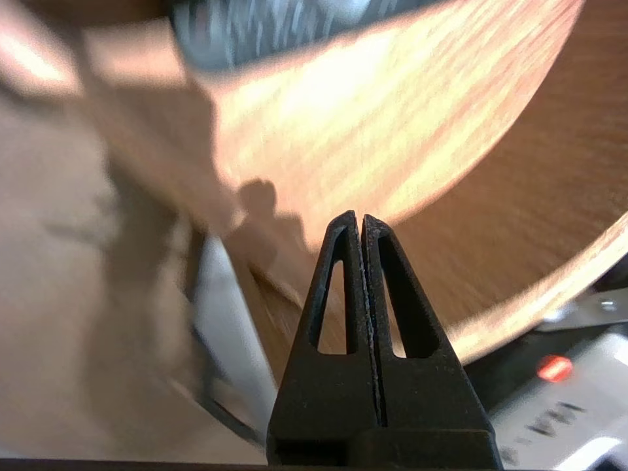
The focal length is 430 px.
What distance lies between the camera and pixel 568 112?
0.249 m

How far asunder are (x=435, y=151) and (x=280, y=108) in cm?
10.1

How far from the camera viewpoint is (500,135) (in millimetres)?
278

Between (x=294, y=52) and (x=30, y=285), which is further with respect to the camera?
(x=30, y=285)

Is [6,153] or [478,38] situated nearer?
[478,38]

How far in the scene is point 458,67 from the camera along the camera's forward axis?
0.833 ft

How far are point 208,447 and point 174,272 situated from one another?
1.382ft

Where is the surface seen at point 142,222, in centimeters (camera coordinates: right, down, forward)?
(-27.9, -2.2, 70.1)

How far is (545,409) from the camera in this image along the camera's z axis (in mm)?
288

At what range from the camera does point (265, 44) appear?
21.3 cm

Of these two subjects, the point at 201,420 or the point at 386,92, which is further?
the point at 201,420

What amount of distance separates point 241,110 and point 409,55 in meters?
0.101

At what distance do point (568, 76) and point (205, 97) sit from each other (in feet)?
0.718

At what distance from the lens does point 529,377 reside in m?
0.316

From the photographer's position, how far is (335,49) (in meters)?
0.231

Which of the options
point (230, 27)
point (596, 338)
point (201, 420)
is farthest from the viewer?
point (201, 420)

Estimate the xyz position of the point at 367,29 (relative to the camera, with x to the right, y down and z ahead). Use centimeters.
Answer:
(2.9, -11.1, 23.0)

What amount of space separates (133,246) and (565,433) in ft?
2.127

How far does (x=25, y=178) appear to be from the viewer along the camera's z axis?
0.627 meters

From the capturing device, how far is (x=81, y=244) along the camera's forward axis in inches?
26.82

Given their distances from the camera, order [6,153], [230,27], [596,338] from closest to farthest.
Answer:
[230,27] → [596,338] → [6,153]

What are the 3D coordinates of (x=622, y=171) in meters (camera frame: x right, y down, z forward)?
(0.152, -0.032, 0.204)

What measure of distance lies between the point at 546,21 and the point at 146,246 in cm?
64.1
